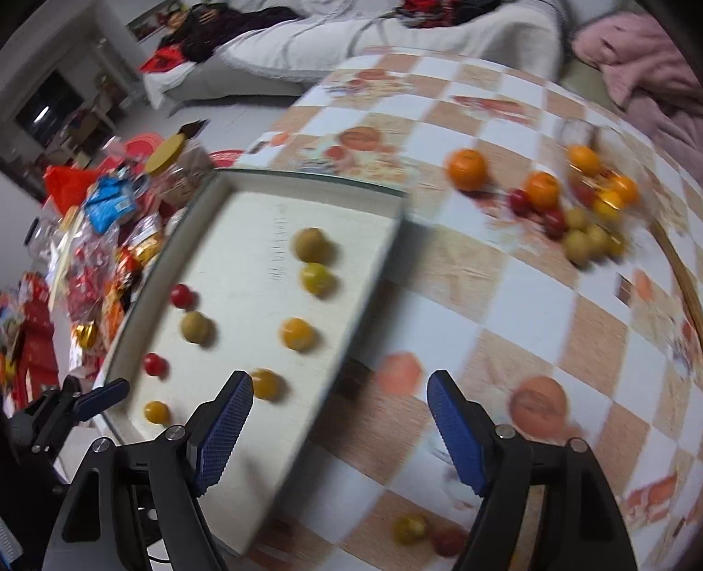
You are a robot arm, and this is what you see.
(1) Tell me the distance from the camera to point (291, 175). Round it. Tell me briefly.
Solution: Close to 23 cm.
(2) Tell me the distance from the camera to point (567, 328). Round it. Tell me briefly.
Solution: Close to 16 cm.
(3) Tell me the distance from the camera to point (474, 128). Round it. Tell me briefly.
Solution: Close to 26 cm.
